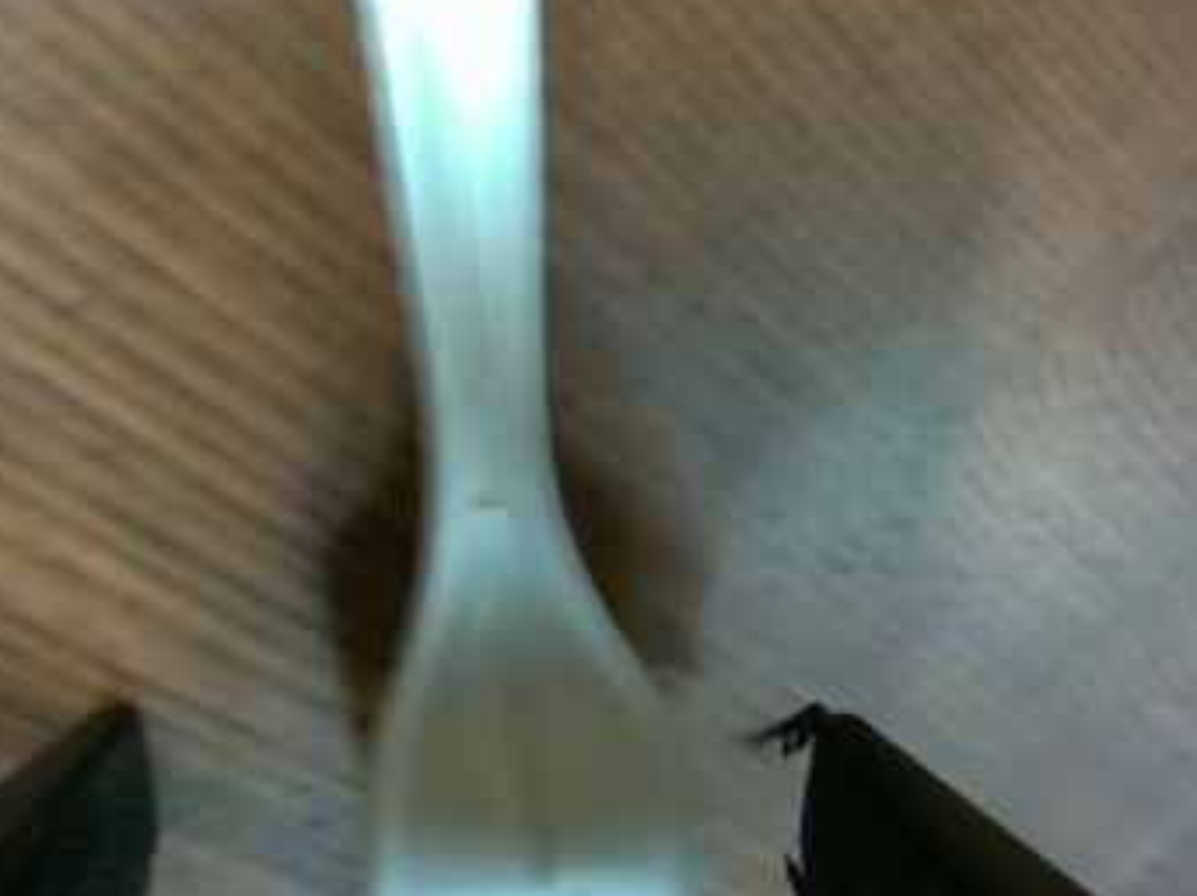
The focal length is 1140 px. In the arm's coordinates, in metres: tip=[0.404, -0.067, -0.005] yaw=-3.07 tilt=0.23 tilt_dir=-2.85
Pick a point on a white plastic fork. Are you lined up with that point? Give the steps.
White plastic fork: pixel (537, 876)
Where the gripper would land: (467, 757)
Error right in the picture ~ 0.006 m
Error up in the picture ~ -0.012 m
Picture right, in the arm's axes = (cos(yaw), sin(yaw)) = (cos(-3.07), sin(-3.07)) = (-0.997, -0.072)
Picture up, in the arm's axes = (-sin(yaw), cos(yaw)) = (0.072, -0.997)
Move = error right * picture right + error up * picture up = 0.006 * (-0.997, -0.072) + (-0.012) * (0.072, -0.997) = (-0.007, 0.012) m
Goal = tip + move = (0.404, -0.067) + (-0.007, 0.012) = (0.397, -0.055) m
Distance to move = sqrt((-0.007)**2 + 0.012**2) = 0.014 m
Lined up (within 0.02 m)? 0.014 < 0.02, so yes
